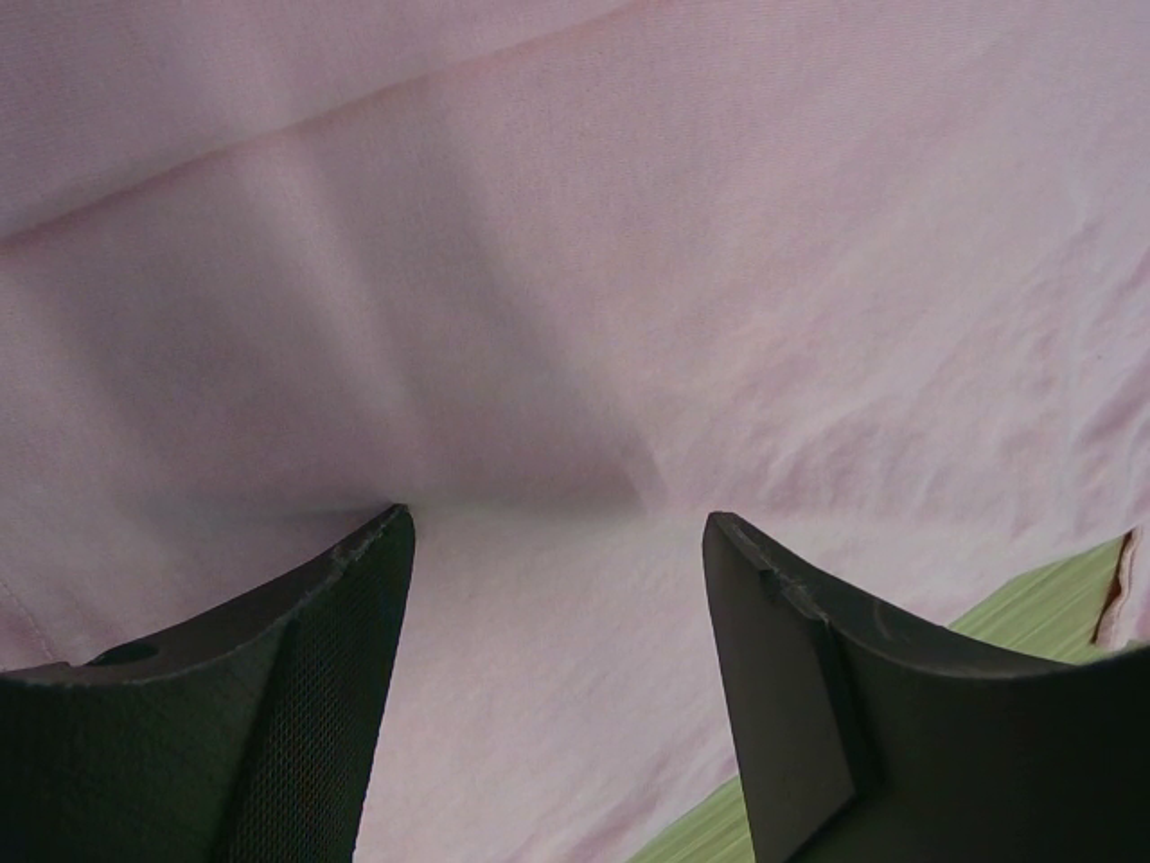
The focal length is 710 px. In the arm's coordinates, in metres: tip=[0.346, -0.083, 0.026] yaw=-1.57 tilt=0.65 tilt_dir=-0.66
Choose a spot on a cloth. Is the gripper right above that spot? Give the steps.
Cloth: at (568, 277)
Spot straight below the gripper: (531, 491)
Gap right in the picture: about 0.009 m
Gap up in the picture: about 0.049 m
Picture right, in the arm's axes = (cos(yaw), sin(yaw)) = (cos(-1.57), sin(-1.57)) = (0.001, -1.000)
Picture up, in the arm's axes = (-sin(yaw), cos(yaw)) = (1.000, 0.001)
Move = gap right * picture right + gap up * picture up = 0.009 * (0.001, -1.000) + 0.049 * (1.000, 0.001) = (0.049, -0.009) m
New position = tip + move = (0.346, -0.083) + (0.049, -0.009) = (0.395, -0.092) m
Length of the move = sqrt(0.049^2 + (-0.009)^2) = 0.050 m
Lined up (within 0.02 m)? 0.050 >= 0.02, so no
